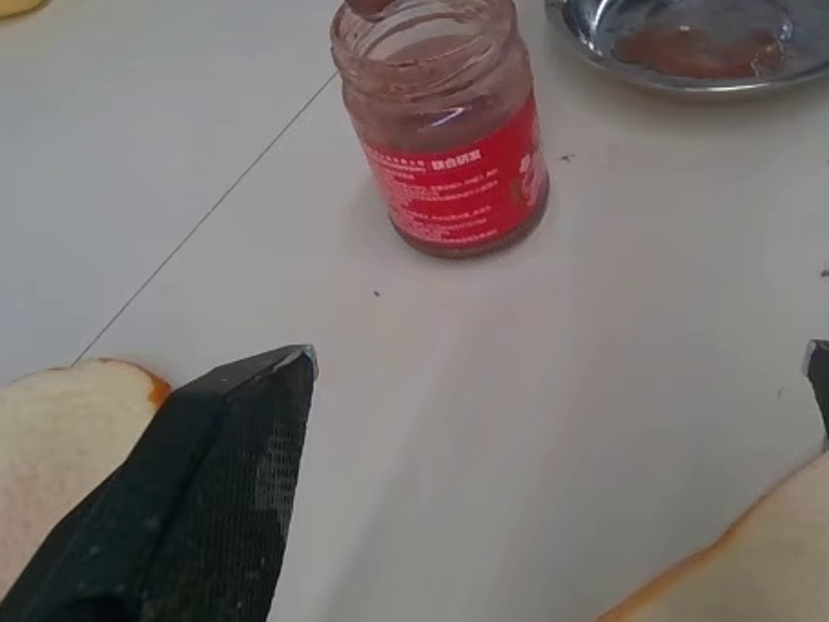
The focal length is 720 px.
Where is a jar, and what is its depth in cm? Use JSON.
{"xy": [436, 75], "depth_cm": 19.0}
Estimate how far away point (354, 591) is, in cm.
18.7
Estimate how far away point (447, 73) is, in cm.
19.0
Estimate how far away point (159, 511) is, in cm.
6.2
